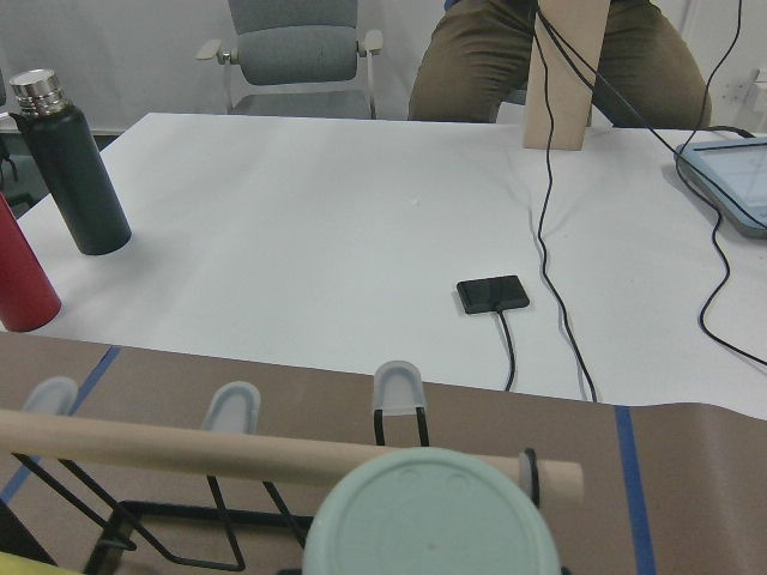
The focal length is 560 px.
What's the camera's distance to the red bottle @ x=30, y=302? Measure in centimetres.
63 centimetres
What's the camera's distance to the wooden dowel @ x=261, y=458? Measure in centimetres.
18 centimetres
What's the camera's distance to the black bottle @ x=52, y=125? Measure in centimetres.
63 centimetres
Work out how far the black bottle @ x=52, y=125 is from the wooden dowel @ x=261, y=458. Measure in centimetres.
62 centimetres
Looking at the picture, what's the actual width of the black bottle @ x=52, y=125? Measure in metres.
0.07 metres
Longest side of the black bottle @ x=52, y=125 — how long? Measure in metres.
0.23 metres
